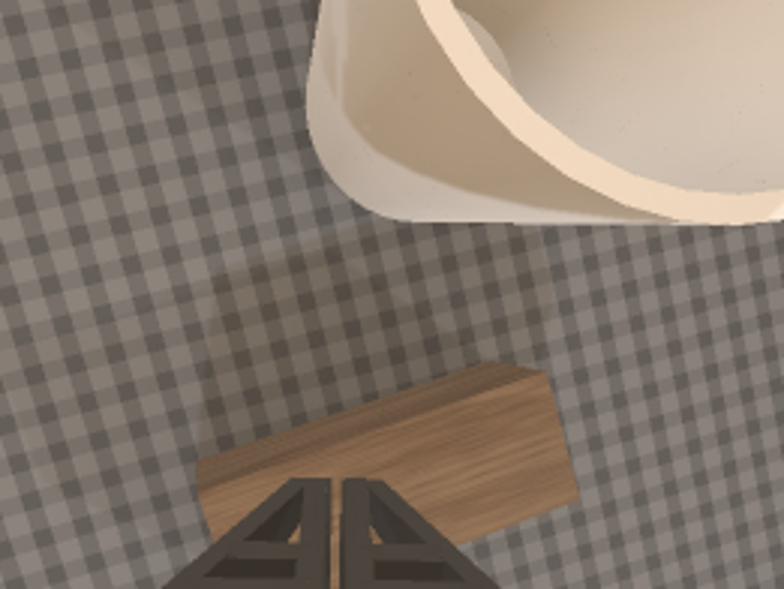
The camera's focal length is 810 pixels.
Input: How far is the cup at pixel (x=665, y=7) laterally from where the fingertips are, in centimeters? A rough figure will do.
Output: It comes to 6 centimeters to the right.
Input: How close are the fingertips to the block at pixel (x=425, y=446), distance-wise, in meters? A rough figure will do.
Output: My estimate: 0.07 meters.
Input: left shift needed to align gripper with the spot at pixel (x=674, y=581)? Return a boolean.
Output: False
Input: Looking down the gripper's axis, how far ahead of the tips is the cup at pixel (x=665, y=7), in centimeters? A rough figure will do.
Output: About 7 centimeters, forward only.
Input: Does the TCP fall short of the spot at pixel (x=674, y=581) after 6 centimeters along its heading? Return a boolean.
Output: True
